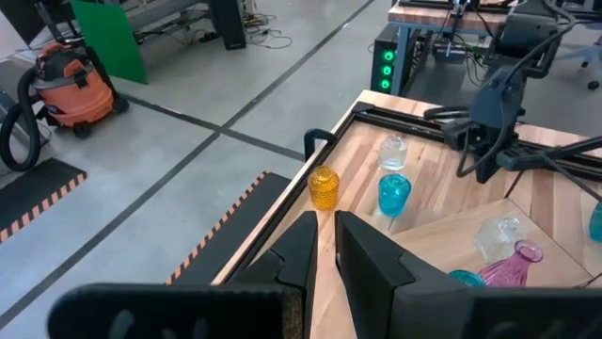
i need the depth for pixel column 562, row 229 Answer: About 0.7 meters
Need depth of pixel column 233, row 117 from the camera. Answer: About 2.6 meters
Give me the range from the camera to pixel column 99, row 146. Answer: About 2.4 meters
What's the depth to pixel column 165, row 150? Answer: About 2.3 meters
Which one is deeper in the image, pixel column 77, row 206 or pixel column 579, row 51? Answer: Pixel column 579, row 51
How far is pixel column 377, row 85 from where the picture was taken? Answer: About 2.5 meters
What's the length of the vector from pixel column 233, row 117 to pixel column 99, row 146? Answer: About 1.1 meters
